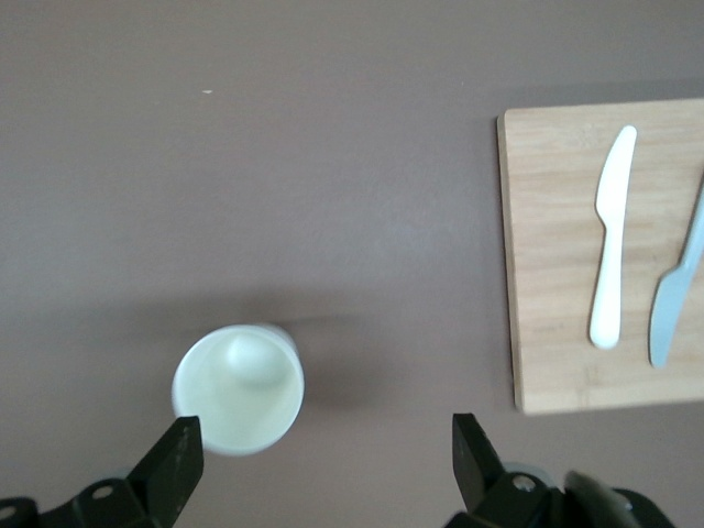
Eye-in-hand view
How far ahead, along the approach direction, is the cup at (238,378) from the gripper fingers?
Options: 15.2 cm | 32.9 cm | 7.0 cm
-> 15.2 cm
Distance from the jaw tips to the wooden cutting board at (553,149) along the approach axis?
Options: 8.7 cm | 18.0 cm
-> 18.0 cm
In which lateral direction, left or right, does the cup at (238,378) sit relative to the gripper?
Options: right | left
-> left
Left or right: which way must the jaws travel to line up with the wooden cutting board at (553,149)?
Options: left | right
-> right
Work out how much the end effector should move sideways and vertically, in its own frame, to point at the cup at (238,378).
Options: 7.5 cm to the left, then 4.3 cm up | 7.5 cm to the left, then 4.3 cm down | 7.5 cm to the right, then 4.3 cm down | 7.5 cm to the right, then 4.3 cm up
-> 7.5 cm to the left, then 4.3 cm down
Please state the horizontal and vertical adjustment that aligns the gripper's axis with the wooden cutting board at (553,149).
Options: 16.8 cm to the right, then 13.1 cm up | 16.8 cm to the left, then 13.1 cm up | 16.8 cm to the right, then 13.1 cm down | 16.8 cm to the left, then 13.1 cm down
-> 16.8 cm to the right, then 13.1 cm up
